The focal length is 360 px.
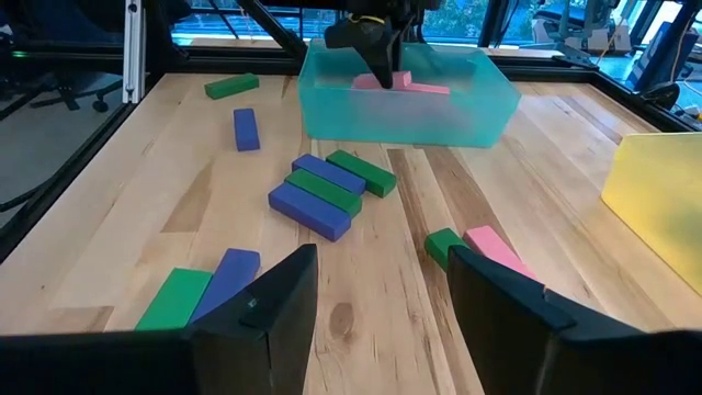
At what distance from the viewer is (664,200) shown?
0.304 meters

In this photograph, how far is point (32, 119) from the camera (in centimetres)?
201.0

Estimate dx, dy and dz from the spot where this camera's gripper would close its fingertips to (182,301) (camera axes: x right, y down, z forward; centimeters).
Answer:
(-12.5, 4.9, 12.2)

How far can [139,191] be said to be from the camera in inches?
13.17

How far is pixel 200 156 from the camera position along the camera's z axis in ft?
1.264

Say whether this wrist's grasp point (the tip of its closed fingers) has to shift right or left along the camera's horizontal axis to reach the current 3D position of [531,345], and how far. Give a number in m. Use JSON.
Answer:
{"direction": "right", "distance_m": 0.022}

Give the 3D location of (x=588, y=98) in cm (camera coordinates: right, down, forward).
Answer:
(38.0, -16.4, 58.3)

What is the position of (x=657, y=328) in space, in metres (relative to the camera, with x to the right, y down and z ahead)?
(0.216, 0.094, 0.254)

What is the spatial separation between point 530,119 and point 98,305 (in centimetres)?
53.5

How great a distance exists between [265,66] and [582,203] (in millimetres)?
482

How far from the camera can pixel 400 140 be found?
428mm

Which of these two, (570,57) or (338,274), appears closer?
(338,274)

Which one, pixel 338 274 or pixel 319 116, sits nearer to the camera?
pixel 338 274

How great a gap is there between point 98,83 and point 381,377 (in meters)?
2.938

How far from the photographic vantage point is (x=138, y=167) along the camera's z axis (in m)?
0.365

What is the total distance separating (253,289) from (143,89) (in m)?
0.526

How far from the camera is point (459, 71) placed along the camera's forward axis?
534mm

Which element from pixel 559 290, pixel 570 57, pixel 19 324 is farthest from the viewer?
pixel 570 57

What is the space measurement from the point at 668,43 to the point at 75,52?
12.182 ft

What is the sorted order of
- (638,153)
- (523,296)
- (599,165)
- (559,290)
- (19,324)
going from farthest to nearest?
(599,165) → (638,153) → (559,290) → (19,324) → (523,296)

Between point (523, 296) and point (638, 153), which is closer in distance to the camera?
point (523, 296)

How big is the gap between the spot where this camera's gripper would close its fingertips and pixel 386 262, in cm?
18.1

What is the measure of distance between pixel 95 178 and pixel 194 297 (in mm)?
205

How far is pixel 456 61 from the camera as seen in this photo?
20.76 inches

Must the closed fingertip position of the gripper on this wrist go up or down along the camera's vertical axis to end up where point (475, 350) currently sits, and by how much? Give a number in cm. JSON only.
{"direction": "down", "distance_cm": 1.9}

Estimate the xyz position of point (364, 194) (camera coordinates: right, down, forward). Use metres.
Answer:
(0.007, -0.003, 0.352)

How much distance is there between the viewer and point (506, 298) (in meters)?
0.074
